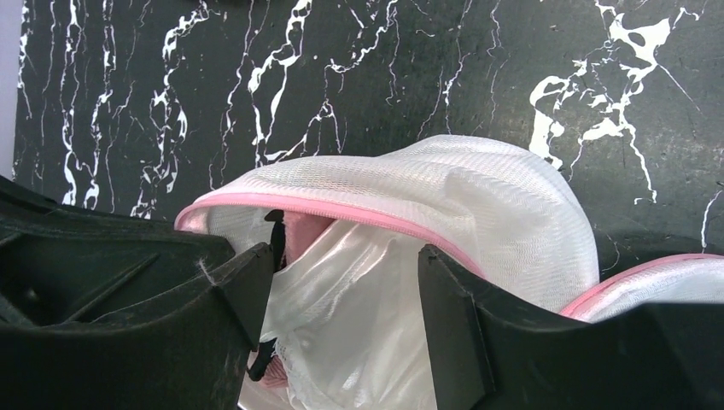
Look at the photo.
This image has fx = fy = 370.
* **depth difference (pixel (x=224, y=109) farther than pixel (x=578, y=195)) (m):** 0.102
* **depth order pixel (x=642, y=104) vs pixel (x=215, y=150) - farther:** pixel (x=215, y=150)
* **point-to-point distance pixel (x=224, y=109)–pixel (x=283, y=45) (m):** 0.076
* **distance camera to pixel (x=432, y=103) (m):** 0.245
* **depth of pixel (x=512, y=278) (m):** 0.183
